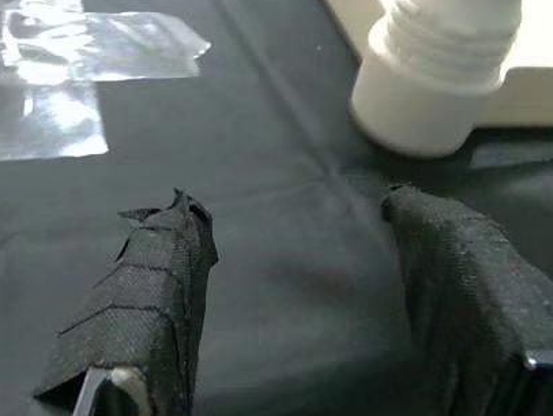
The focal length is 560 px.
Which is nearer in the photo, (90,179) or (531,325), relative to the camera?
(531,325)

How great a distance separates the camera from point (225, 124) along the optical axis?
0.717 ft

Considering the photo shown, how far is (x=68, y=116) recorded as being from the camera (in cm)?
20.5

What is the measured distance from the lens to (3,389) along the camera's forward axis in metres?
0.13

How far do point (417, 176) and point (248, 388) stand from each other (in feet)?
0.37

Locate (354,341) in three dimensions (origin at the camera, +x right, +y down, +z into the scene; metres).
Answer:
(0.022, 0.038, 0.161)

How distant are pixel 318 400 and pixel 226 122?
0.11 m

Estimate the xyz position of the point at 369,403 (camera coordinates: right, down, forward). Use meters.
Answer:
(0.026, 0.055, 0.161)

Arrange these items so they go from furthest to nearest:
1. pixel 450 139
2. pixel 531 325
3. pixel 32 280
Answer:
1. pixel 450 139
2. pixel 32 280
3. pixel 531 325

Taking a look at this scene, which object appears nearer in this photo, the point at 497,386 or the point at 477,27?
the point at 497,386

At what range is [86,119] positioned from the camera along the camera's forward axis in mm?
205

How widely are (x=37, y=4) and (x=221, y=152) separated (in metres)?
0.13

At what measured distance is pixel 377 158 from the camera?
0.22 metres

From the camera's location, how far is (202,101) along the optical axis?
226 mm

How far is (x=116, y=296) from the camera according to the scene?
2.77 inches

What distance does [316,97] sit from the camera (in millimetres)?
243

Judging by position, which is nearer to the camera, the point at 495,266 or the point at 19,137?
the point at 495,266

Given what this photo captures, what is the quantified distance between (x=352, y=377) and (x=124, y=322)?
0.10 m

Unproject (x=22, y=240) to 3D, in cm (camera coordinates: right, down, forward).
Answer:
(-7.5, 1.0, 16.2)

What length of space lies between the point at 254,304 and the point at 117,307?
0.10m

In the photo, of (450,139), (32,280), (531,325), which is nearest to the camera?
(531,325)

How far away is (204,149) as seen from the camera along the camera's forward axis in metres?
0.21

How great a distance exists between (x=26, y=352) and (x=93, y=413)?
0.09 meters
